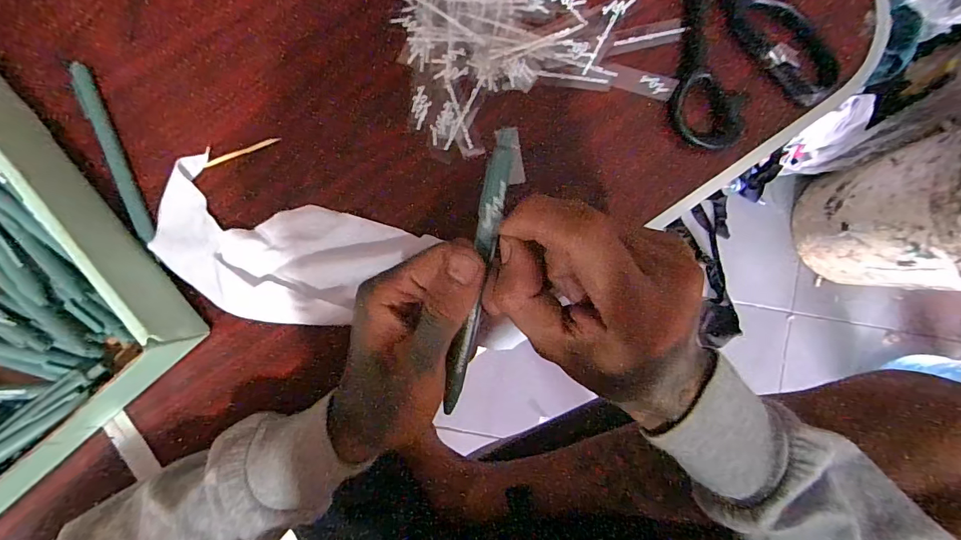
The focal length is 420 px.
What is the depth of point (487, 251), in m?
0.20
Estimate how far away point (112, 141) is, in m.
0.28
